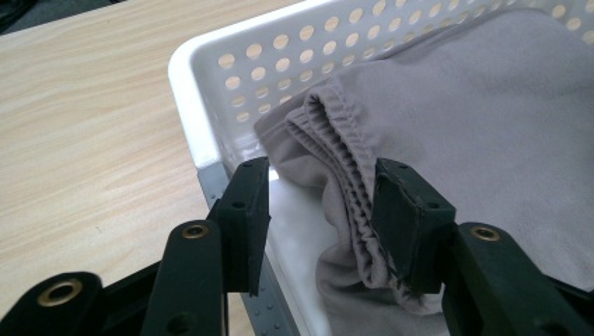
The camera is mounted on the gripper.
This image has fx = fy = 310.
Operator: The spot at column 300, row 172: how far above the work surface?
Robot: 1.9 cm
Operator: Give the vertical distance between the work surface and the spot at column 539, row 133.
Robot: 1.8 cm
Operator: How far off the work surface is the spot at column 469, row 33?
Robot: 3.5 cm
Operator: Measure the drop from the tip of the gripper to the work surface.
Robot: 8.0 cm
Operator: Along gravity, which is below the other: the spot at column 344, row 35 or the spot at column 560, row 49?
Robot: the spot at column 560, row 49
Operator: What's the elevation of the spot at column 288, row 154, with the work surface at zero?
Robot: 2.0 cm
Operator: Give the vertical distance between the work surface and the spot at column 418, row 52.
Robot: 3.4 cm
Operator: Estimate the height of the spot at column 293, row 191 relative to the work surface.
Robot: 0.0 cm
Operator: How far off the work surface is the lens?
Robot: 18.7 cm
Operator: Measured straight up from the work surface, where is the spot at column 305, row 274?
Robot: 0.0 cm
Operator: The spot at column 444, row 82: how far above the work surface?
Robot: 3.0 cm
